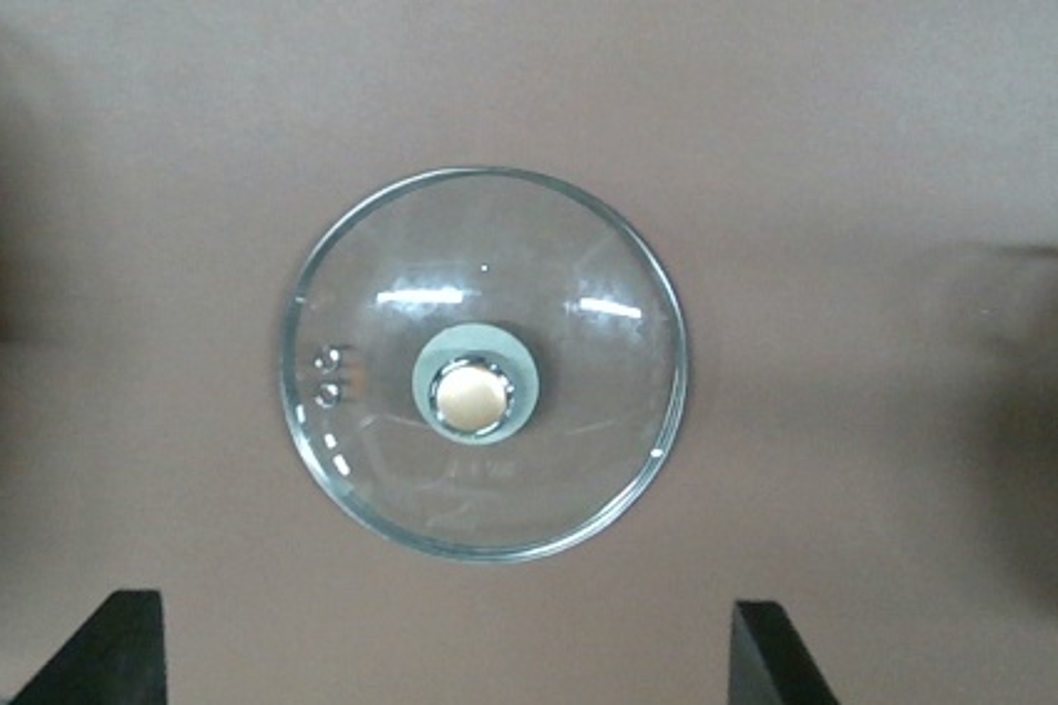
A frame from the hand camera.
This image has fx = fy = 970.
What's the lid at x=488, y=351's width, in centimetres? Number only.
Answer:
24.2
